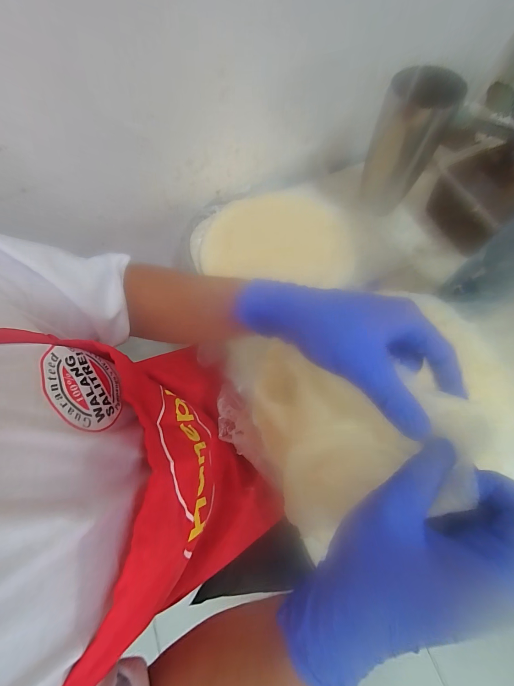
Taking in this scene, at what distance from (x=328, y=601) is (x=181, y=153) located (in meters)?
0.513

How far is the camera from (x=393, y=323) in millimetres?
193

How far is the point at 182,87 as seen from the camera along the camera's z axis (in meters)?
0.316

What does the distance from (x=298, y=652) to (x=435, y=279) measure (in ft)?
1.576

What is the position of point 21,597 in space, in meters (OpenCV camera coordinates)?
(-0.129, 0.140, 0.148)

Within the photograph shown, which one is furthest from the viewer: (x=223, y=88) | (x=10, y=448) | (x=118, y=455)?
(x=223, y=88)

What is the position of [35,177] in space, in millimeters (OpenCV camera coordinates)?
(-289, -216, 351)

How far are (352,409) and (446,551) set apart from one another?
100 mm

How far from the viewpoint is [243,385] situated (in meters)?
0.351

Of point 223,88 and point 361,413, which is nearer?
point 361,413

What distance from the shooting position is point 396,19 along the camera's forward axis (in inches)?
14.47

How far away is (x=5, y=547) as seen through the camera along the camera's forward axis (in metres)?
0.145

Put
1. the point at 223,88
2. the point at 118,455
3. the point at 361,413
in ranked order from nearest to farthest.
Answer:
the point at 361,413 → the point at 118,455 → the point at 223,88

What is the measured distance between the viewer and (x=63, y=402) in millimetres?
203

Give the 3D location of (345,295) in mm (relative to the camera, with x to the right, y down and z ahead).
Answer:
(67, -36, 204)

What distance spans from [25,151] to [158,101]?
0.171 metres

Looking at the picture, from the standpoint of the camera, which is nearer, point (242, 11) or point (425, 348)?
point (425, 348)

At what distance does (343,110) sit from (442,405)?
503mm

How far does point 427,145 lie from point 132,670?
664mm

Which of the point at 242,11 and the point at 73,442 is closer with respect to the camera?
the point at 73,442

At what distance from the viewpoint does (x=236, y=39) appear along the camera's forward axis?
290mm

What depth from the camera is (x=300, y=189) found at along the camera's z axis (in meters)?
0.476

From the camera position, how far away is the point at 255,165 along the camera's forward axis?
1.535 feet
